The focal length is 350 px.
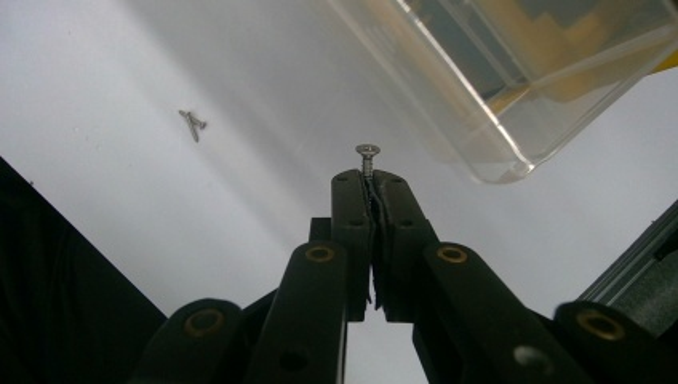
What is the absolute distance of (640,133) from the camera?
31.9cm

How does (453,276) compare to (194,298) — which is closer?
(453,276)

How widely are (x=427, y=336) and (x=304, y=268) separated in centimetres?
3.0

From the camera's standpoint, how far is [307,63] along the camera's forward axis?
0.291 meters

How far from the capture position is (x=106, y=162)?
0.278 m

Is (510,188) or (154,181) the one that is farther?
(510,188)

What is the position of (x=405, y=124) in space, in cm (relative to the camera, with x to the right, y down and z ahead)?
(5.8, -5.9, 30.1)

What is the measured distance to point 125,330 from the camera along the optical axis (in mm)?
342

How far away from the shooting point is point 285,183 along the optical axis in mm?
293

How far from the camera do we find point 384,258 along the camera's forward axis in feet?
0.282

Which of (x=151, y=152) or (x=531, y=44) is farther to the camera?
(x=151, y=152)

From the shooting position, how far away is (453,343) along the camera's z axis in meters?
0.064

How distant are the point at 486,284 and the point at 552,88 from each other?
0.165 metres

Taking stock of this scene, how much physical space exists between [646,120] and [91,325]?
566 millimetres

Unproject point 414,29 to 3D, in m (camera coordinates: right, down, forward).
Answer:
(0.061, -0.129, 0.276)

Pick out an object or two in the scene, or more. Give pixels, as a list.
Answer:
- pulled-out clear drawer (512, 72)

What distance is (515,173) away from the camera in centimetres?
31.1

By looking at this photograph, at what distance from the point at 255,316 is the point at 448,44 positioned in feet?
0.816
